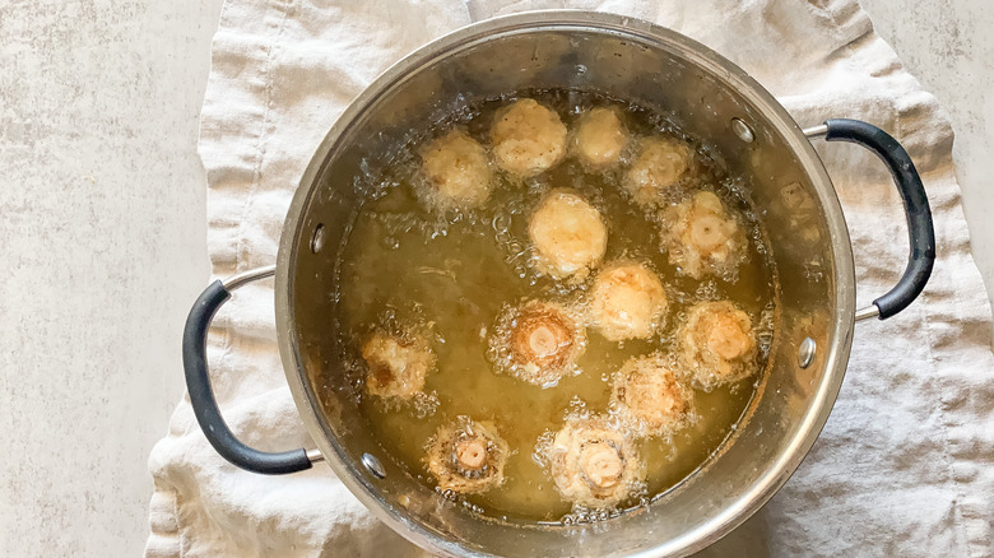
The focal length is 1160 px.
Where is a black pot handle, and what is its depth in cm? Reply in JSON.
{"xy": [207, 391], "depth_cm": 52.5}
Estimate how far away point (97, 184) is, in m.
0.656
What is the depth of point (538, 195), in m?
0.605
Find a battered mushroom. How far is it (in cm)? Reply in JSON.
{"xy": [594, 464], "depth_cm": 57.2}
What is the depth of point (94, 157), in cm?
65.7
